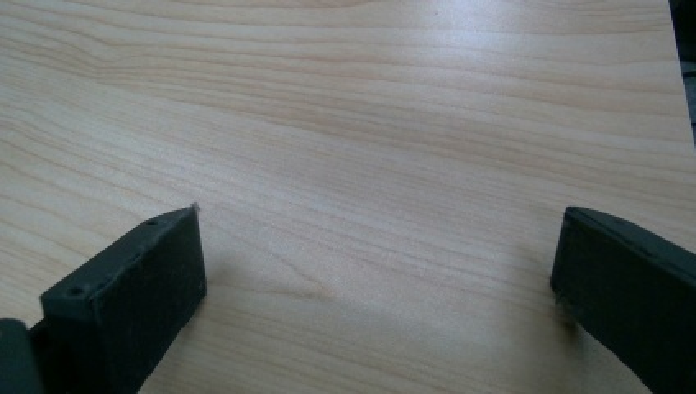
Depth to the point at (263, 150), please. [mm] I'd say 145 millimetres.
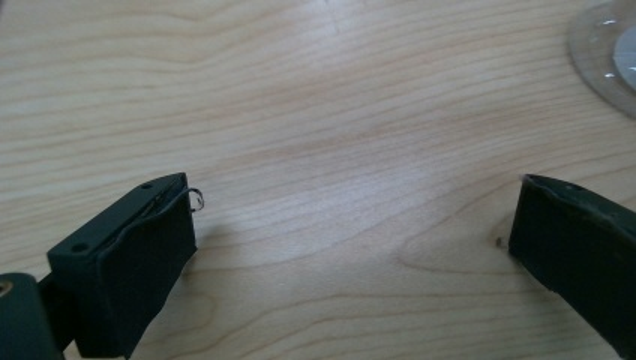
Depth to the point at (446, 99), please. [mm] I'd say 122 millimetres.
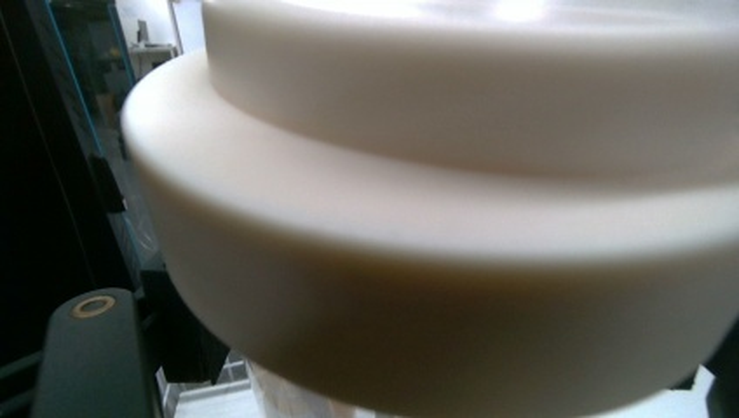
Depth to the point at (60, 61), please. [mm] I'd say 965 millimetres.
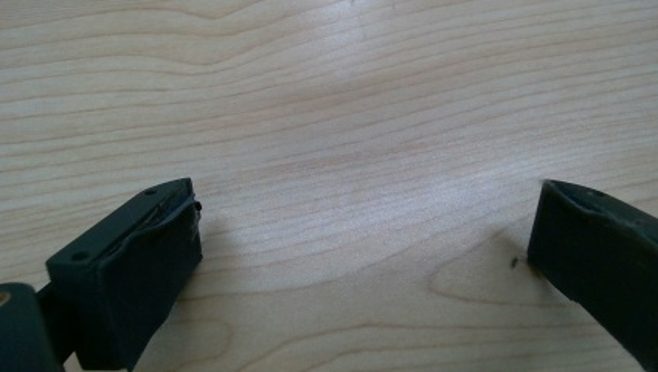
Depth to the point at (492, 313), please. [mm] I'd say 96 millimetres.
